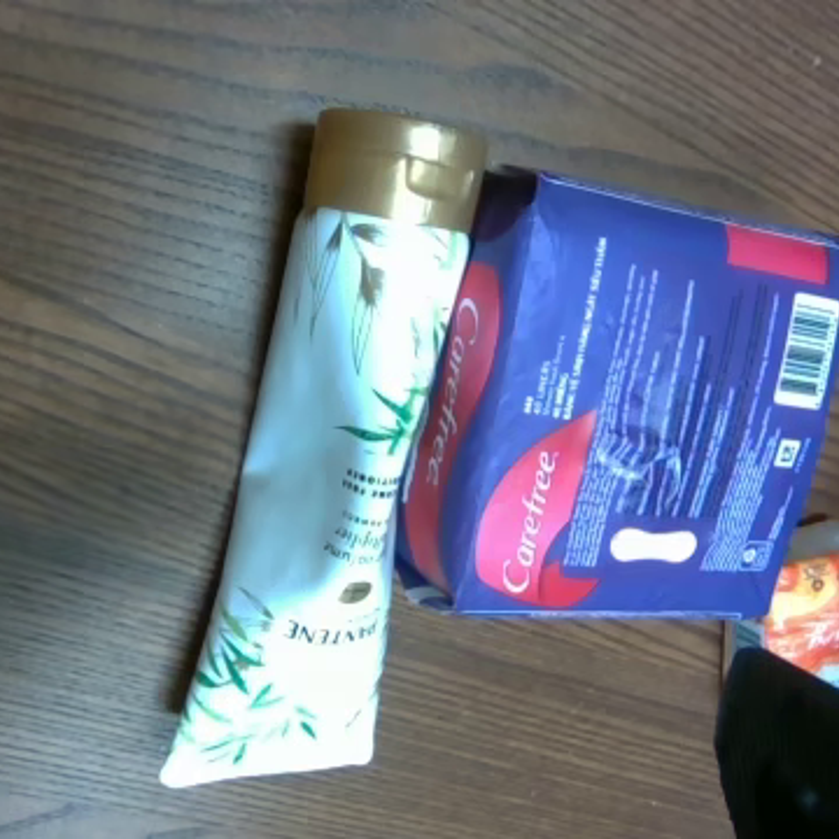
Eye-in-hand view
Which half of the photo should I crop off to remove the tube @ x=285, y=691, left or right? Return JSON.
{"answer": "left"}
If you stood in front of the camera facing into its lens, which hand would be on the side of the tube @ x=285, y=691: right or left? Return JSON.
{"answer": "right"}
